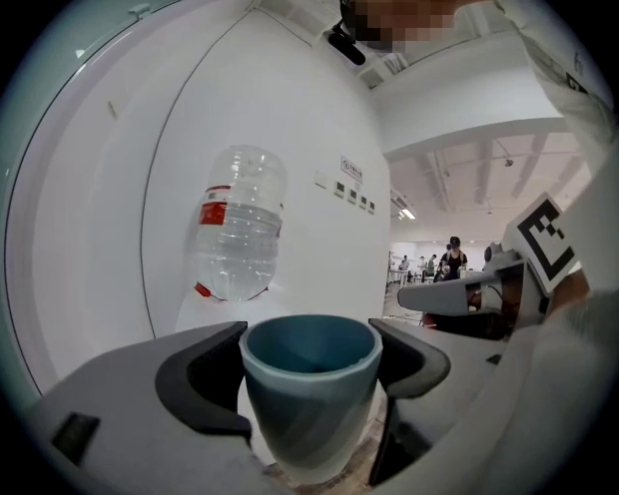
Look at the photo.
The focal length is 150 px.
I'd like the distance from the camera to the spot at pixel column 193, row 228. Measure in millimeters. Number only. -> 452
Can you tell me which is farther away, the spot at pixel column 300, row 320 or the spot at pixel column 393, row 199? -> spot at pixel column 393, row 199
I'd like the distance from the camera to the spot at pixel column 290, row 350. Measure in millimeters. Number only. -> 93
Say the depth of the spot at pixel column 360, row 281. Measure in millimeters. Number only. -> 1114
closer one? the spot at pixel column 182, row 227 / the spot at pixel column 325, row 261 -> spot at pixel column 182, row 227
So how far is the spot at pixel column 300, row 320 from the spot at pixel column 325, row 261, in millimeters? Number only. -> 790
